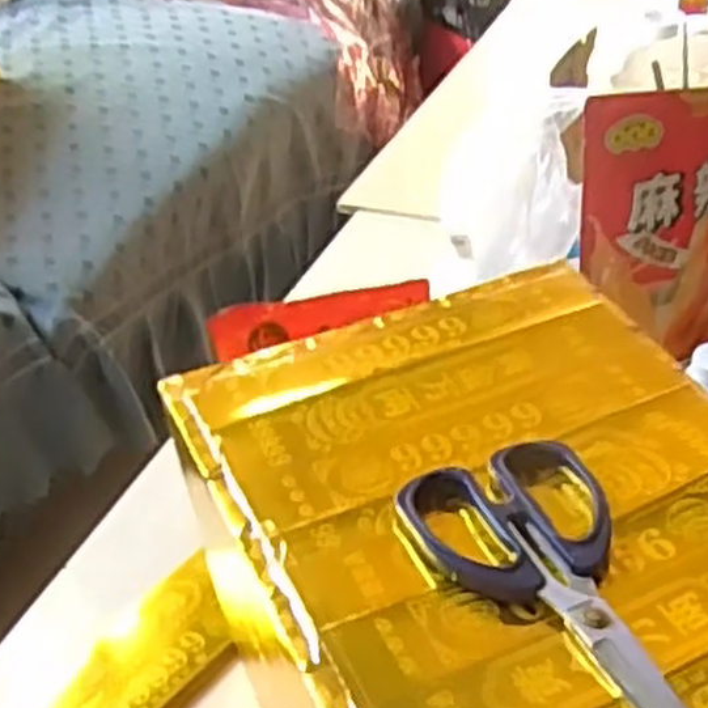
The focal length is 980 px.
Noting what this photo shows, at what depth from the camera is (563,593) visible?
15.39 inches

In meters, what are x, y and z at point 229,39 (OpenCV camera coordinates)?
(-0.198, -0.513, 1.826)

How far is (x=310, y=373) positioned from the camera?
54.1cm

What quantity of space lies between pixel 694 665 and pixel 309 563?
0.554ft

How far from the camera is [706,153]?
2.426 ft

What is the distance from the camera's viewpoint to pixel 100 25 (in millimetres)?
1831

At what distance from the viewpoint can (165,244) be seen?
1.514 metres

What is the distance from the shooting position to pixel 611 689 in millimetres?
356

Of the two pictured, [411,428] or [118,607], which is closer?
[411,428]

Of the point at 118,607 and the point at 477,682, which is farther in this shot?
the point at 118,607

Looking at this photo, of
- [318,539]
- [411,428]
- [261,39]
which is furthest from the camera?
[261,39]

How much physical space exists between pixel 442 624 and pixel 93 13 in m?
1.691

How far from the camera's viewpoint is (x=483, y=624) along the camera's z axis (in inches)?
15.47

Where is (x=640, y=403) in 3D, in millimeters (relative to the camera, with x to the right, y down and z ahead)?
(147, 25, 494)

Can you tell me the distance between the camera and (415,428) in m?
0.499

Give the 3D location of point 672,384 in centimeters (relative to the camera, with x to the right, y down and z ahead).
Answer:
(16.7, 1.6, 50.5)

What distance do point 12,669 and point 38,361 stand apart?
0.704 metres

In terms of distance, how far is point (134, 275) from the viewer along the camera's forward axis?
1.449 m

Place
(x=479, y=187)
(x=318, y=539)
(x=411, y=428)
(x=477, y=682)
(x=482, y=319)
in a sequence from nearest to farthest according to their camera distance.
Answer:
1. (x=477, y=682)
2. (x=318, y=539)
3. (x=411, y=428)
4. (x=482, y=319)
5. (x=479, y=187)

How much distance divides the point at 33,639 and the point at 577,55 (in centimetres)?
74.2

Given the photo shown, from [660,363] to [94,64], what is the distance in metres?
1.381

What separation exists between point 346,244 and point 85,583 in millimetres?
497

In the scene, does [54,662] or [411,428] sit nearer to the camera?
[411,428]
